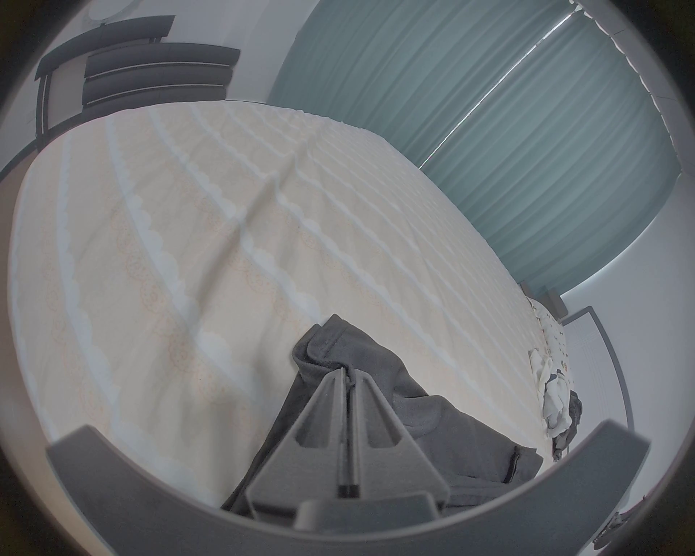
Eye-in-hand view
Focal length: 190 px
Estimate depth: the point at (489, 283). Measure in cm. Approx. 53 centimetres.
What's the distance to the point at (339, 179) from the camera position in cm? Approx. 32 centimetres.
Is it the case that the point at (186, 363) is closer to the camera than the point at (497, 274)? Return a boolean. True
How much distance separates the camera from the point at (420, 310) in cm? Approx. 24 centimetres.
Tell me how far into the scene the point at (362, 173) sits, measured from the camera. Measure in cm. Approx. 40 centimetres.
